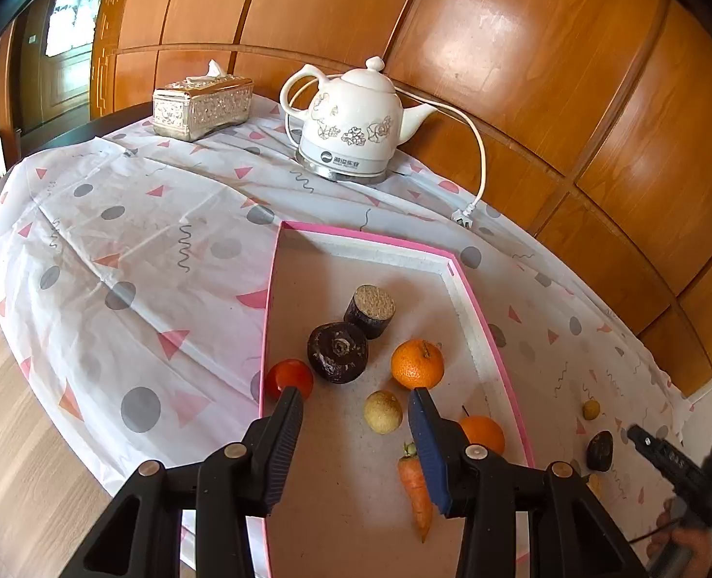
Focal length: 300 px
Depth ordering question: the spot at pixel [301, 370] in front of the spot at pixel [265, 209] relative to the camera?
Yes.
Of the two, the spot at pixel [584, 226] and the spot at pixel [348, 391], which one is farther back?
The spot at pixel [584, 226].
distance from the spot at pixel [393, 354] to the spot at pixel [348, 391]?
Approx. 0.042 m.
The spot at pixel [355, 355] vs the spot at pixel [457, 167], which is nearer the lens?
The spot at pixel [355, 355].
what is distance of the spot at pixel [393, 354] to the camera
Approx. 0.211 m.
